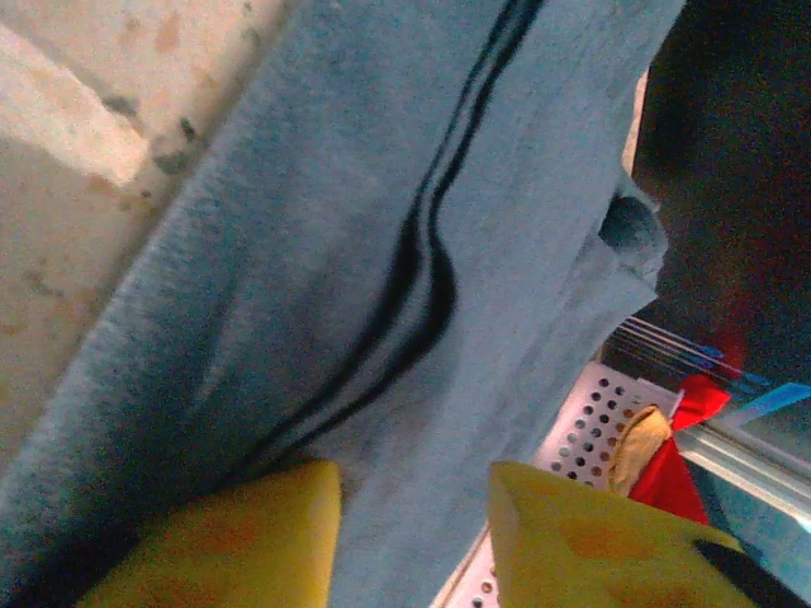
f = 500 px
my fingertips and the blue cloth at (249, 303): how far apart?
A. 1.1 cm B. 5.0 cm C. 2.3 cm D. 10.7 cm
Answer:
B
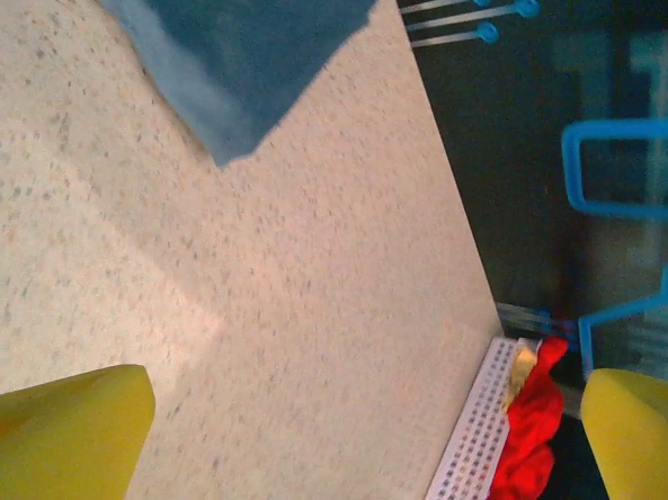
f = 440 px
my fingertips and the blue cloth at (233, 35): how far apart?
A. 23.3 cm B. 36.0 cm
Answer:
A
